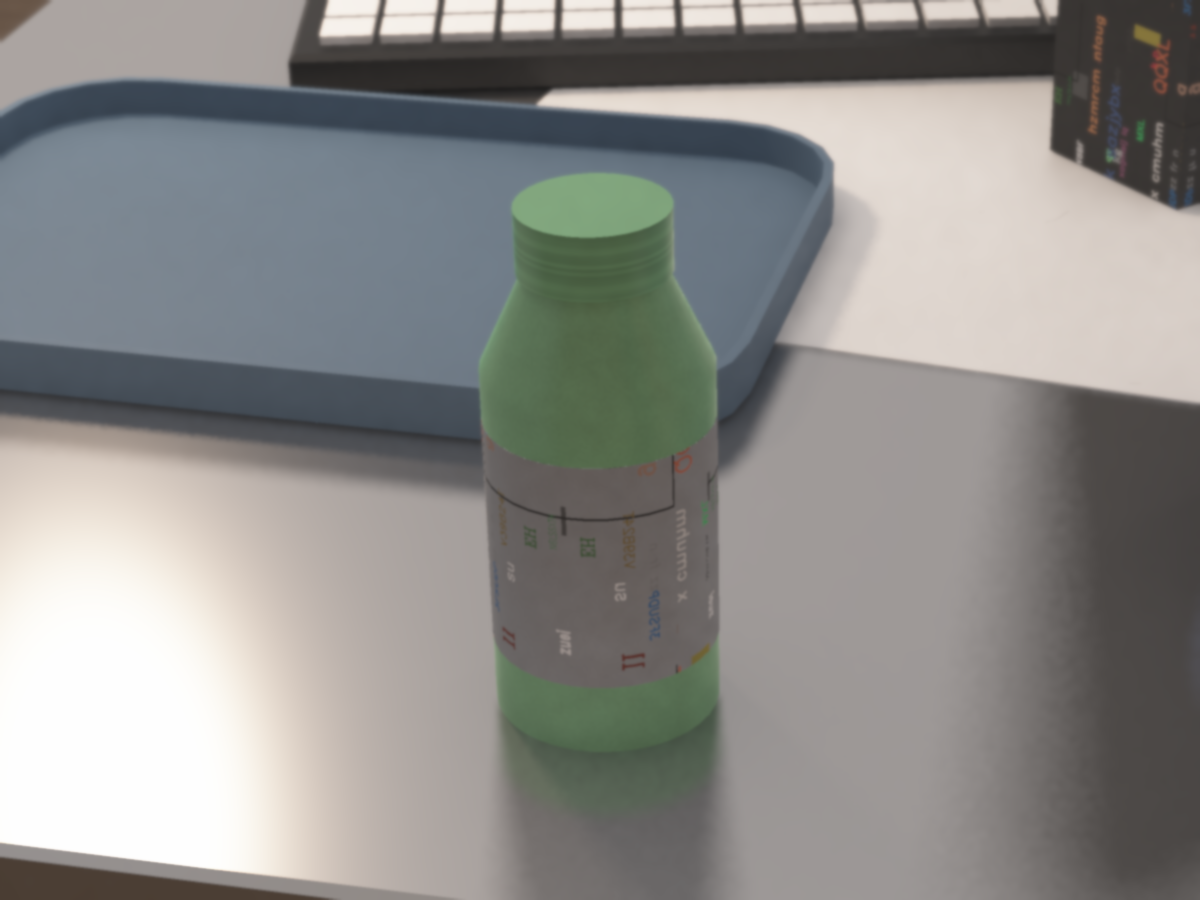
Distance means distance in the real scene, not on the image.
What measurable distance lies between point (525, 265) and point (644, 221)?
24 millimetres

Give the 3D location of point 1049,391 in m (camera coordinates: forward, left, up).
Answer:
(0.663, -0.110, 0.014)

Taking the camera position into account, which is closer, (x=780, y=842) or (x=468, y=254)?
(x=780, y=842)

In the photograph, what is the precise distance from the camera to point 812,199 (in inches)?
28.93

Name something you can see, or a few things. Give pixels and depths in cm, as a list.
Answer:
- bottle [601, 474]: 50.4 cm

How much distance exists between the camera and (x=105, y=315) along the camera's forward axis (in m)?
0.71

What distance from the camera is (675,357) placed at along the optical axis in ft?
1.65

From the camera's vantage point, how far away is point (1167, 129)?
0.75 meters

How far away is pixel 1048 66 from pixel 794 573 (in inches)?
12.17

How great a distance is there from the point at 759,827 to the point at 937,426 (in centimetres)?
16.6

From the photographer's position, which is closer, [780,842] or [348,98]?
[780,842]

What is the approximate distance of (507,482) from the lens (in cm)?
51.5

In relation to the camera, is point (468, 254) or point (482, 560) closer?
point (482, 560)

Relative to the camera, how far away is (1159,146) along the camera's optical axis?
2.470ft

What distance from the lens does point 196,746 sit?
54.0 centimetres

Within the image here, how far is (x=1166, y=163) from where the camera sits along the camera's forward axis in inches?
29.62

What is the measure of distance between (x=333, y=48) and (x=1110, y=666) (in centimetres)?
38.8

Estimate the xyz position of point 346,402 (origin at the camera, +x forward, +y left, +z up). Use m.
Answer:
(0.654, 0.061, 0.011)
